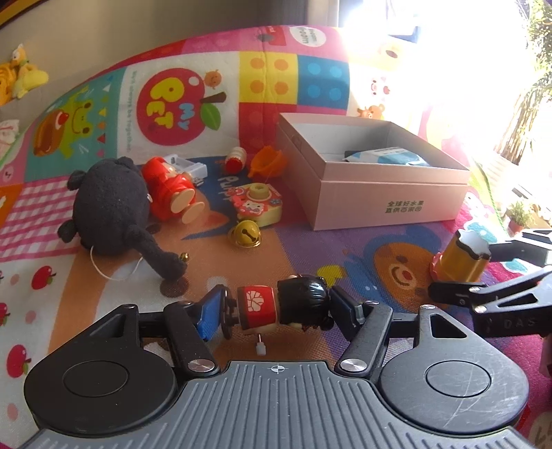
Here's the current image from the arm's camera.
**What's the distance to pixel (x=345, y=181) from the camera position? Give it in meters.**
Approx. 0.211 meters.

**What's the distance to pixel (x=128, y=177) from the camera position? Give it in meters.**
Approx. 0.188 meters.

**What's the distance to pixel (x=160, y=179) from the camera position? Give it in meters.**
Approx. 0.221 meters.

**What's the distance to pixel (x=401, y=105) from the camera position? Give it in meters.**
Approx. 0.448 meters.

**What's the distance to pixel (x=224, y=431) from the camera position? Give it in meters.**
Approx. 0.039 meters.

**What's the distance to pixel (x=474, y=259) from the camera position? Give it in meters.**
Approx. 0.158 meters.

